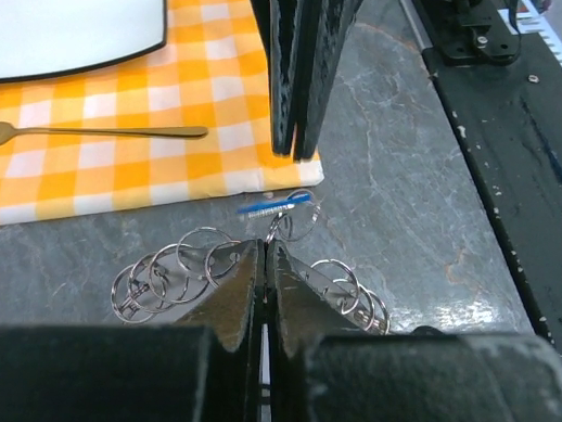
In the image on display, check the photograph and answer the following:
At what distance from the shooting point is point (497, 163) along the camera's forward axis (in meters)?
0.318

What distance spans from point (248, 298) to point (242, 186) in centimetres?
20.5

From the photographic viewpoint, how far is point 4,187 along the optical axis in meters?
0.293

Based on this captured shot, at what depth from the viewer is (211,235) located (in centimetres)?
28.5

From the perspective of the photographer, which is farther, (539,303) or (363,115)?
(363,115)

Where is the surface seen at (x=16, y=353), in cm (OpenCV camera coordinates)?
(-2.0, 1.1, 3.2)

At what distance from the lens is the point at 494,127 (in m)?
0.334

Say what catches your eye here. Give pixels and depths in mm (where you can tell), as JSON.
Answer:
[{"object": "light-blue strip", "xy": [275, 204], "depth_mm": 298}, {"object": "keyring", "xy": [293, 220]}, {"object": "gold fork", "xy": [60, 131], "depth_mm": 322}]

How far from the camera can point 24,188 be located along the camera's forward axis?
0.293m

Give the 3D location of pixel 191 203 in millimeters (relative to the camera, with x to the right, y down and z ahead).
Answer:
(-63, -5, 297)

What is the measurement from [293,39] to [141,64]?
0.997 ft

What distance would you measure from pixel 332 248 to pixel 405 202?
0.065m

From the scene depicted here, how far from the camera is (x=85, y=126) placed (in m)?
0.326

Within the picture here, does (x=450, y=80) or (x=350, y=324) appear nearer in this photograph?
(x=350, y=324)

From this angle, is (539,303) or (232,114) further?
(232,114)

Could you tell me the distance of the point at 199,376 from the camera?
33mm

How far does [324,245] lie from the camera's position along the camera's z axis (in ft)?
0.929

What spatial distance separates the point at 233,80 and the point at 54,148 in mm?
149
